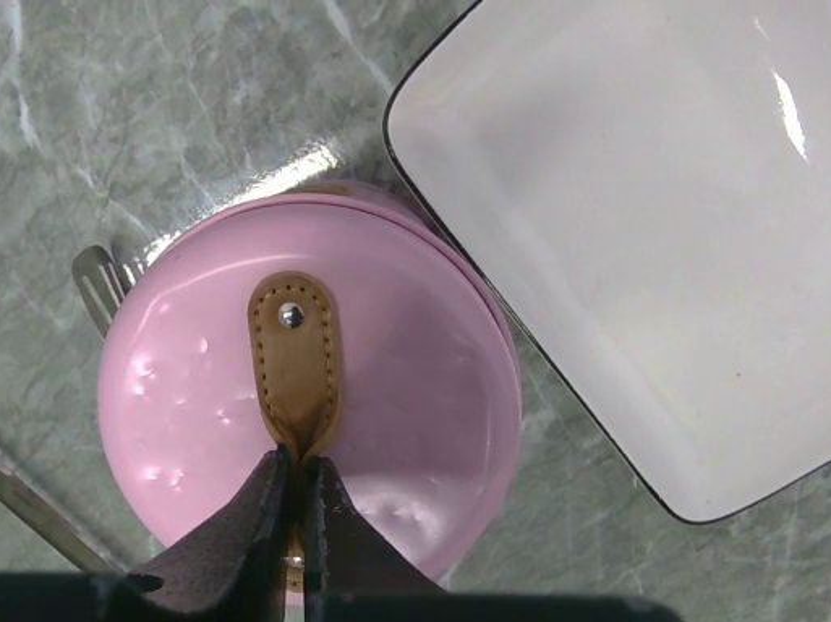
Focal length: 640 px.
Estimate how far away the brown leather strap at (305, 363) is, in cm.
14.1
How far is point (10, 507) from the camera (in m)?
0.33
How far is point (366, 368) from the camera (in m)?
0.14
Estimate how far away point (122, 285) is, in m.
0.31
